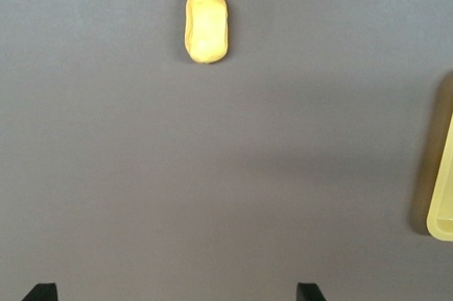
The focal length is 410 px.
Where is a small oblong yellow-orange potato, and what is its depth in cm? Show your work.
Location: (206, 30)
Edge pixels: (186, 26), (227, 26)
Span in pixels = 227 − 186 = 41 px
Actual span ≈ 5.2 cm
Distance = focal length × actual span / span in pixels = 410 × 5.2 / 41 = 52.0 cm
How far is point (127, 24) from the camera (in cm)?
55.5
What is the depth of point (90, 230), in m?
0.643
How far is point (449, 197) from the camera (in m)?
0.617
